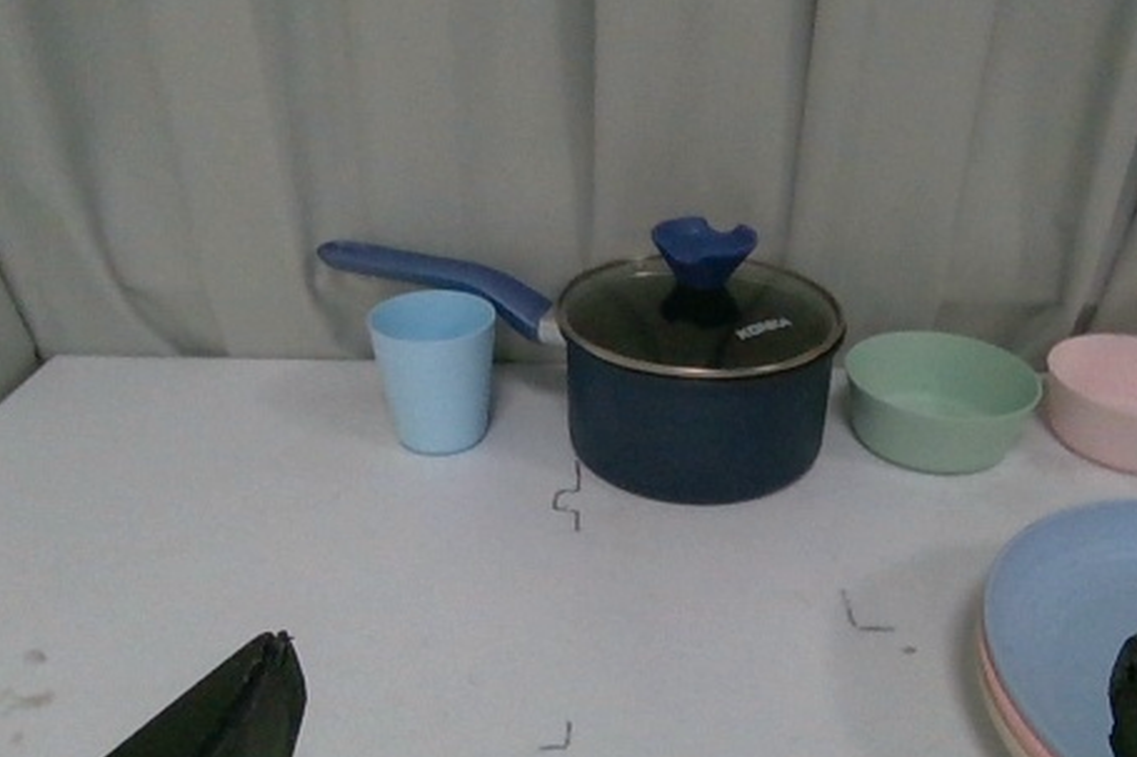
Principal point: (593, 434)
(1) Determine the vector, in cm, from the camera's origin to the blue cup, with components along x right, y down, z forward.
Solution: -10.3, -6.4, 63.1
